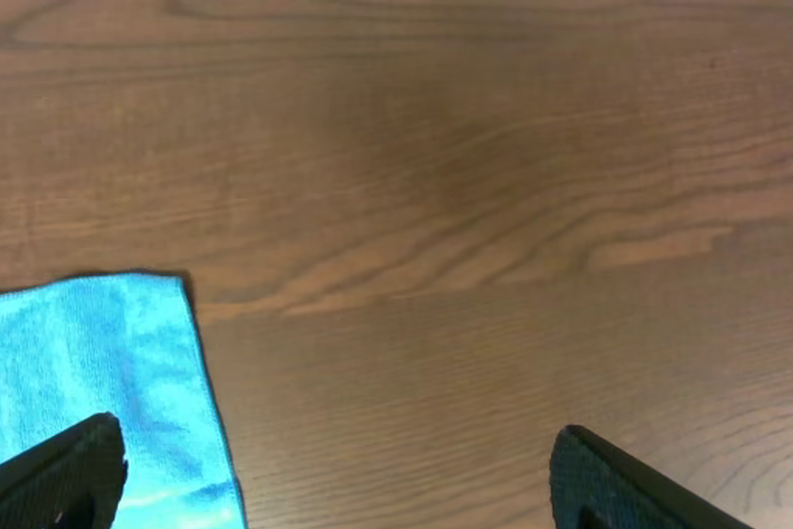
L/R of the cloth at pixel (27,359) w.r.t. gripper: left
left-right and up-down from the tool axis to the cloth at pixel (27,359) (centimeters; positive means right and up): [-20.7, -11.7]
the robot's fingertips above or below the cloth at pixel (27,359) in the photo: below
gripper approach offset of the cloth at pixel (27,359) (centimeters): 20.7
